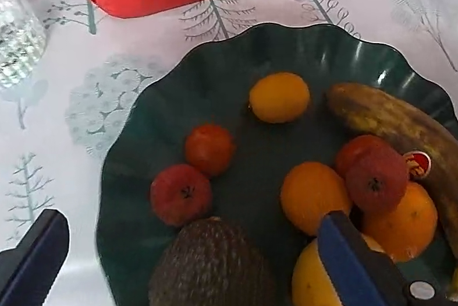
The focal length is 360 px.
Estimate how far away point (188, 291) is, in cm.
13.6
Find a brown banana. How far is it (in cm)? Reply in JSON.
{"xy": [454, 183], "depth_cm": 15.7}
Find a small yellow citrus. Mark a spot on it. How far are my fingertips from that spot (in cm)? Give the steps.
Where the fingertips would meet: at (188, 213), depth ≈ 13.1 cm
Small yellow citrus: at (279, 97), depth ≈ 20.5 cm
Forward = object depth - fingertip depth = 20.5 - 13.1 = 7.4 cm
Right of the fingertips ≈ 5.3 cm
Down from the fingertips ≈ -4.8 cm
Total distance = √(forward² + right² + down²) = √(7.4² + 5.3² + (-4.8)²) = 10.3 cm
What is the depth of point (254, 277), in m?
0.141
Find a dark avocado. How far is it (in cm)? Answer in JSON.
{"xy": [212, 286], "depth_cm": 13.6}
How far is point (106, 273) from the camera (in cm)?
17.4
